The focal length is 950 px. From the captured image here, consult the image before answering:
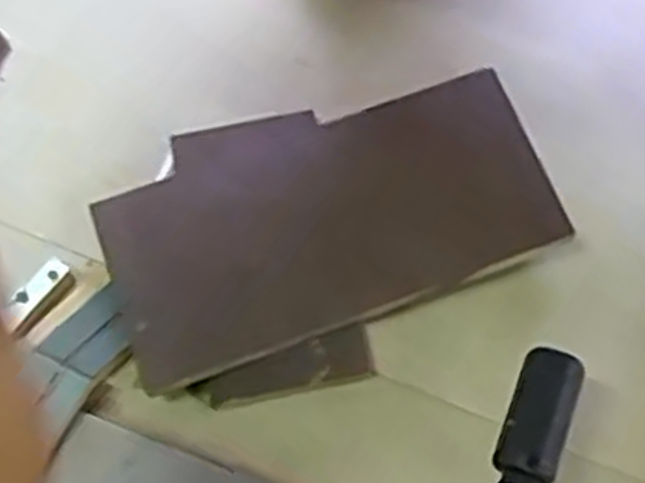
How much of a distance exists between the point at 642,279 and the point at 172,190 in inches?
13.27

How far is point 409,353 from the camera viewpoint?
663 mm

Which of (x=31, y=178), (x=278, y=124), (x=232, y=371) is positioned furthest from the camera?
(x=31, y=178)

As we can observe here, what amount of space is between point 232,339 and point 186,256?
0.220 feet

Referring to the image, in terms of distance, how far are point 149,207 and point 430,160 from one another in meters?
0.197

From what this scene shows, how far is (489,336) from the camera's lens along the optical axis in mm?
663

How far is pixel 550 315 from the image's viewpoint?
2.173ft

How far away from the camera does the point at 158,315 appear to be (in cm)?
62.7

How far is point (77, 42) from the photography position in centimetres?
76.6

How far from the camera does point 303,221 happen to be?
658 millimetres

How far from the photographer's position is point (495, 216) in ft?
2.103

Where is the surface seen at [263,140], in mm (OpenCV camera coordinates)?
(-42, -72, 682)

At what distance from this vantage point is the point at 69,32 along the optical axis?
2.490 ft

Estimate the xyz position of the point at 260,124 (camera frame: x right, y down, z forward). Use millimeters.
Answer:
(-45, -84, 689)

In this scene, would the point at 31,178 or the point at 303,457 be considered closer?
the point at 303,457

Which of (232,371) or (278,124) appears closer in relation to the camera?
(232,371)

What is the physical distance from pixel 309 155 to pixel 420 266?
0.373 ft

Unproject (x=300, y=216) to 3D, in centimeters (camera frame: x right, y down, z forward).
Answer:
(-1.5, -1.7, 65.9)

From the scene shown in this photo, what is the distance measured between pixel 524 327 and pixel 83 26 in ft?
1.369

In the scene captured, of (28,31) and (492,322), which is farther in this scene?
(28,31)

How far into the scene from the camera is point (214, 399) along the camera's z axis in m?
0.632

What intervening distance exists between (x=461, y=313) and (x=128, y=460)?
24.6 centimetres

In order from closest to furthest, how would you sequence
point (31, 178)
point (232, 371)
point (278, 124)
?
point (232, 371), point (278, 124), point (31, 178)
